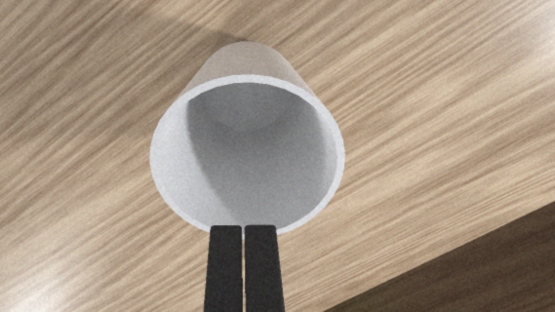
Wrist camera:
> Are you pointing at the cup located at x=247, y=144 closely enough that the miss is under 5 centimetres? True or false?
true
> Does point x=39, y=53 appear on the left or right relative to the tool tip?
left
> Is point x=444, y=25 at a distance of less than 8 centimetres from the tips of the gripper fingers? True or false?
false
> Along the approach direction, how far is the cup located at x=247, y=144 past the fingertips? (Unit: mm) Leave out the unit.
102
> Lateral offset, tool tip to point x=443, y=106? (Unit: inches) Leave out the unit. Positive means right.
+4.5
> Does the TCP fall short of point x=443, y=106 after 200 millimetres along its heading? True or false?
false
